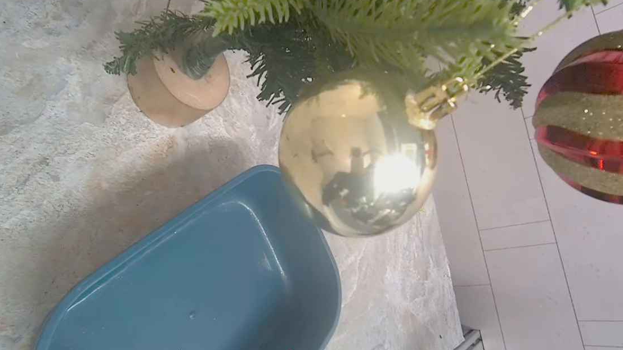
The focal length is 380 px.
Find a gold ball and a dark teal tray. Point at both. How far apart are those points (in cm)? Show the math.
Gold ball: pixel (355, 155), depth ≈ 12.0 cm
Dark teal tray: pixel (213, 305), depth ≈ 33.6 cm
Offset in the image plane ≈ 15.2 cm
Depth offset = 33.6 − 12.0 = 21.6 cm
Total distance = √(offset in the image plane² + depth offset²) = √(15.2² + 21.6²) = 26.4 cm
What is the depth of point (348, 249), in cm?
49.2
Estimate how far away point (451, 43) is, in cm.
10.3
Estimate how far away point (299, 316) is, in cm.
38.0
